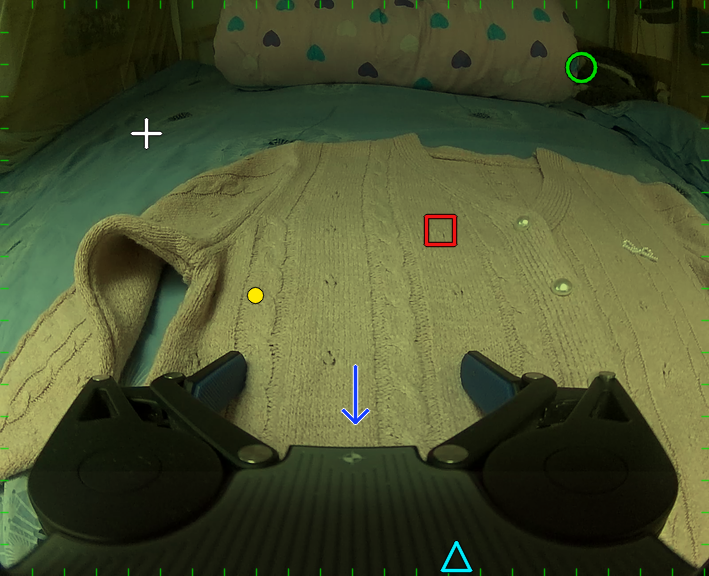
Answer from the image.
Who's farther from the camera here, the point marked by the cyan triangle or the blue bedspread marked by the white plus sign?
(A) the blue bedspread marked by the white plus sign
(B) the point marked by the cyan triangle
A
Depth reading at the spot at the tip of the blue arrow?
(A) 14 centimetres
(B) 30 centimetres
A
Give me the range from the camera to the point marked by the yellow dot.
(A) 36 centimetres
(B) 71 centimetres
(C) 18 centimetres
C
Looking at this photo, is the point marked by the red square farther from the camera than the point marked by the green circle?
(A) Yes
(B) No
B
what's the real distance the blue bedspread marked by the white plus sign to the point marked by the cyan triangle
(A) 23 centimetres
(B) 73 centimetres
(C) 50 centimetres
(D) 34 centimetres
B
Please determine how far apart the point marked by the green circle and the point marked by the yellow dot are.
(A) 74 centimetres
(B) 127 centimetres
B
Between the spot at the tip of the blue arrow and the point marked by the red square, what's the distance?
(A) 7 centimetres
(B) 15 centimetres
B
